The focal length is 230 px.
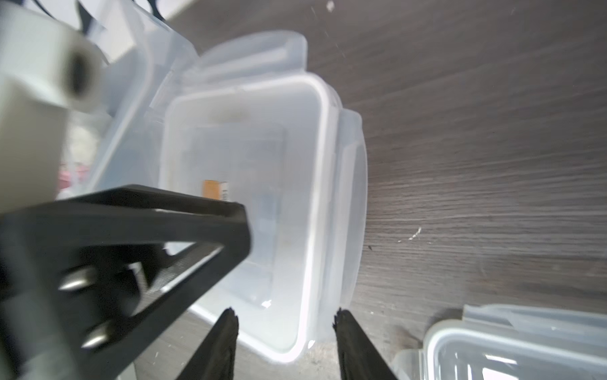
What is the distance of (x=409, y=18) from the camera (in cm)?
19.1

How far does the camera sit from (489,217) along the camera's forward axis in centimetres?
15.9

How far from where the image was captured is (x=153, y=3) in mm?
370

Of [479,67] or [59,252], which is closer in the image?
[59,252]

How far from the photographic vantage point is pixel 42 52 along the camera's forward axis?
8.0 centimetres

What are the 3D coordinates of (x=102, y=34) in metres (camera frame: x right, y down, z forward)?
(-0.389, -0.280, 0.421)

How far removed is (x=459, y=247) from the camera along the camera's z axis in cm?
16.7

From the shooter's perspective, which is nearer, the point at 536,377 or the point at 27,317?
the point at 27,317

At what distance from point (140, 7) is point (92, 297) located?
486 millimetres

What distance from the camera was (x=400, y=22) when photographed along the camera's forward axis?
19.5cm

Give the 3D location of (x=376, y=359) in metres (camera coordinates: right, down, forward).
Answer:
(0.020, 0.044, 0.064)

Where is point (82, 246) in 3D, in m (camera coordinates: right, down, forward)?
(-0.076, 0.018, 0.074)

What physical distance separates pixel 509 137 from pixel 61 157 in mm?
249

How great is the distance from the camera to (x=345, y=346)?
73 millimetres

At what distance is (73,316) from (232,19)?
346 mm

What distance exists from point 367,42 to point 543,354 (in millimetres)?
243

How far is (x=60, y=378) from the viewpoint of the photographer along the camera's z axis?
0.07 m

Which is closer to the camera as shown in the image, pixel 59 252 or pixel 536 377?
pixel 59 252

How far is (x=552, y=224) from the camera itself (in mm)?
144

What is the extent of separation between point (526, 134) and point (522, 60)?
0.151 ft

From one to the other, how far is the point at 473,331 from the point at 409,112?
155mm
